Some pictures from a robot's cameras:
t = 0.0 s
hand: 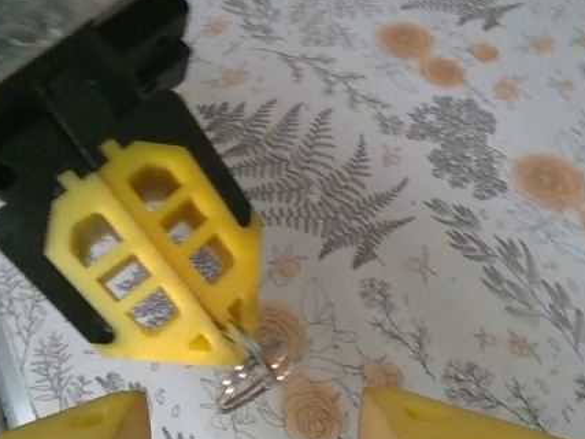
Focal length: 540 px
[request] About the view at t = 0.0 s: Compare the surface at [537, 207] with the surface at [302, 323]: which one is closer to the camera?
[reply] the surface at [302, 323]
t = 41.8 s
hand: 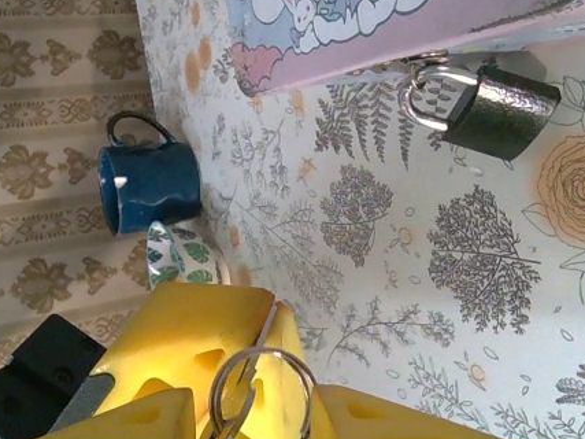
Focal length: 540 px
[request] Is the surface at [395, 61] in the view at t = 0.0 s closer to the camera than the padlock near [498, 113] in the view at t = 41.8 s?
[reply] no
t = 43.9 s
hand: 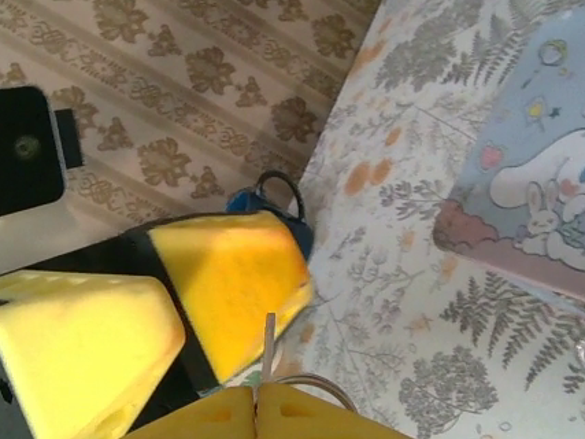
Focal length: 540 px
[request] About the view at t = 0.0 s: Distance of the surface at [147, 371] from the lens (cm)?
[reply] ~25.7 cm
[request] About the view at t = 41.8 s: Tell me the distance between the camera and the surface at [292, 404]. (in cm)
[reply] ~11.6 cm
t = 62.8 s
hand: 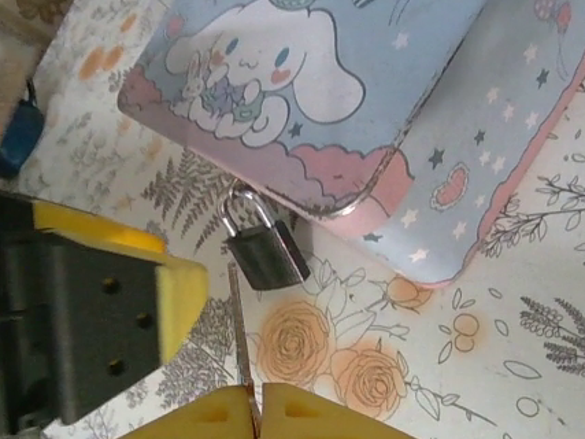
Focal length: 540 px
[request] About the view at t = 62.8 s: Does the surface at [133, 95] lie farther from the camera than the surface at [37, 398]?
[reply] yes
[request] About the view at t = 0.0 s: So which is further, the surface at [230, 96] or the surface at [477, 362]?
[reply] the surface at [230, 96]
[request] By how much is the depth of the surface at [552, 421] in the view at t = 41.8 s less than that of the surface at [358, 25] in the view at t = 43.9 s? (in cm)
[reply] 58.6 cm
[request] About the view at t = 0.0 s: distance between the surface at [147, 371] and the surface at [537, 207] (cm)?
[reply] ~23.4 cm
